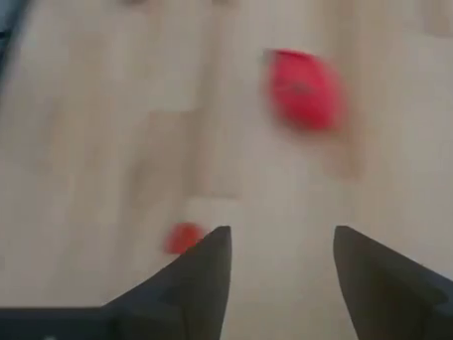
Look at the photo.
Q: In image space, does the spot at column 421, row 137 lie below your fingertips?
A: no
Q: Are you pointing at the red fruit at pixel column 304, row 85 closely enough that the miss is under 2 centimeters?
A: no
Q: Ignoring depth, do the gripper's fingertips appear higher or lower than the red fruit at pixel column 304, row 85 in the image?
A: lower
